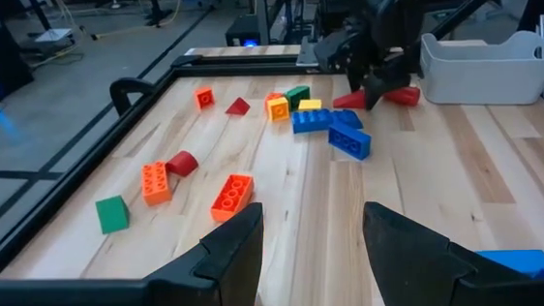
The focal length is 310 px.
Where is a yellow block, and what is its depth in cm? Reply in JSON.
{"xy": [312, 104], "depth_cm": 54.2}
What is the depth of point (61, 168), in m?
2.02
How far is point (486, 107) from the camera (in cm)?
53.2
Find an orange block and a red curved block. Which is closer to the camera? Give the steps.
Orange block: at (232, 200), depth ≈ 37.8 cm
Red curved block: at (182, 164), depth ≈ 44.9 cm
Compare the depths: 37.8 < 44.9
Closer to the camera: orange block
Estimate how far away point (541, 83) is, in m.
0.50
